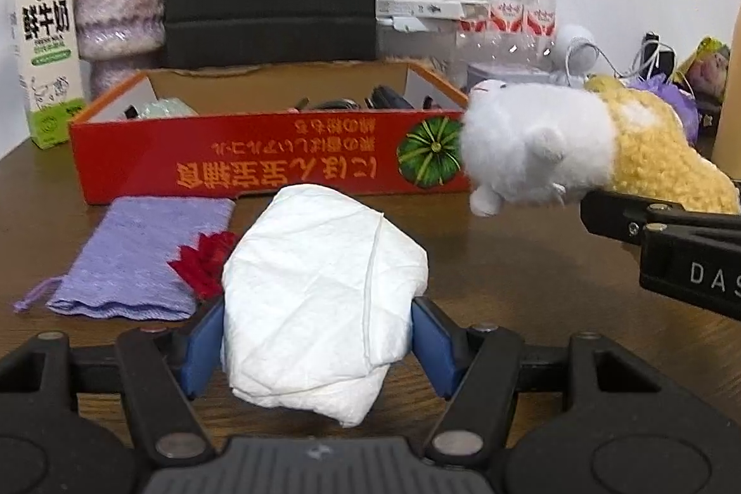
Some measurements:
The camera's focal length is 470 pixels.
Q1. Were the purple pouch and the white folded tissue pack swapped, would the camera then see the purple pouch to the left or right of the white folded tissue pack?
A1. right

Q2. Compared with the purple pouch, which side edge of the frame is the white folded tissue pack closer to, left or right?
A2. right

Q3. With one ping from a sonar on the camera, would it pick up the echo off the white folded tissue pack after the one off the purple pouch?
A3. no

